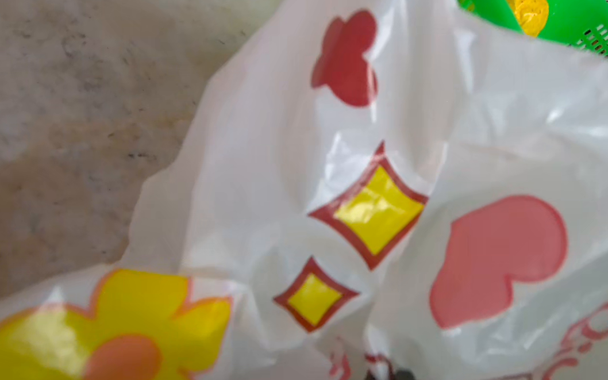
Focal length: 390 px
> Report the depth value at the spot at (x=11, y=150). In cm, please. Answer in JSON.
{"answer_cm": 13.5}
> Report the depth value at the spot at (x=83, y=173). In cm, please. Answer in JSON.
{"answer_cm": 14.1}
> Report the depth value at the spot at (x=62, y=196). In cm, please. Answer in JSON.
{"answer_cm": 13.5}
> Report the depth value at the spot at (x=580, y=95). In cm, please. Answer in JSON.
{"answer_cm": 6.5}
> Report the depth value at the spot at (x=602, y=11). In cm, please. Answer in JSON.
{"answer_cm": 37.2}
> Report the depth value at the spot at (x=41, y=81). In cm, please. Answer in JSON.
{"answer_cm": 14.9}
